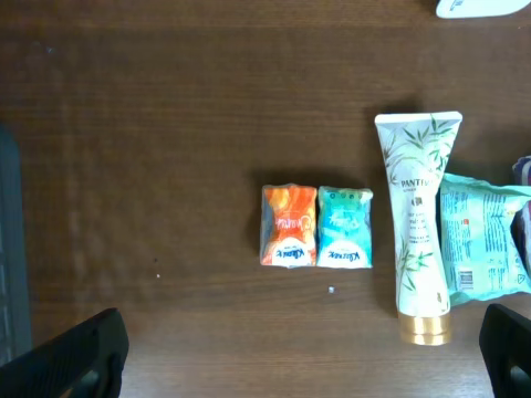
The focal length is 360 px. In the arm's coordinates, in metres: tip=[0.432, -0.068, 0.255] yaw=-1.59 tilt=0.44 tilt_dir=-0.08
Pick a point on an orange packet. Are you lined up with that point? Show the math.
Orange packet: pixel (289, 250)
Going straight down, the gripper lands at: (298, 232)
Offset right in the picture: about -0.008 m
Offset up in the picture: about -0.016 m
Picture right, in the arm's axes = (cos(yaw), sin(yaw)) = (cos(-1.59), sin(-1.59)) = (-0.019, -1.000)
Picture up, in the arm's axes = (-sin(yaw), cos(yaw)) = (1.000, -0.019)
Move = offset right * picture right + offset up * picture up = -0.008 * (-0.019, -1.000) + (-0.016) * (1.000, -0.019) = (-0.016, 0.008) m
Goal = tip + move = (0.432, -0.068) + (-0.016, 0.008) = (0.416, -0.060) m
Distance to move = sqrt((-0.016)^2 + 0.008^2) = 0.018 m
Lined up (within 0.02 m)? 0.018 < 0.02, so yes
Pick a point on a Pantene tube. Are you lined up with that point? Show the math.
Pantene tube: pixel (417, 134)
Going straight down, the gripper lands at: (298, 232)
Offset right in the picture: about 0.106 m
Offset up in the picture: about 0.090 m
Picture right, in the arm's axes = (cos(yaw), sin(yaw)) = (cos(-1.59), sin(-1.59)) = (-0.019, -1.000)
Picture up, in the arm's axes = (-sin(yaw), cos(yaw)) = (1.000, -0.019)
Move = offset right * picture right + offset up * picture up = 0.106 * (-0.019, -1.000) + 0.090 * (1.000, -0.019) = (0.088, -0.108) m
Goal = tip + move = (0.432, -0.068) + (0.088, -0.108) = (0.520, -0.176) m
Distance to move = sqrt(0.088^2 + (-0.108)^2) = 0.139 m
Lined up (within 0.02 m)? 0.139 >= 0.02, so no
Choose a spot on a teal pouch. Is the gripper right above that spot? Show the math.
Teal pouch: pixel (486, 272)
Going straight down, the gripper lands at: (298, 232)
Offset right in the picture: about 0.175 m
Offset up in the picture: about -0.036 m
Picture right, in the arm's axes = (cos(yaw), sin(yaw)) = (cos(-1.59), sin(-1.59)) = (-0.019, -1.000)
Picture up, in the arm's axes = (-sin(yaw), cos(yaw)) = (1.000, -0.019)
Move = offset right * picture right + offset up * picture up = 0.175 * (-0.019, -1.000) + (-0.036) * (1.000, -0.019) = (-0.039, -0.174) m
Goal = tip + move = (0.432, -0.068) + (-0.039, -0.174) = (0.393, -0.242) m
Distance to move = sqrt((-0.039)^2 + (-0.174)^2) = 0.178 m
Lined up (within 0.02 m)? 0.178 >= 0.02, so no
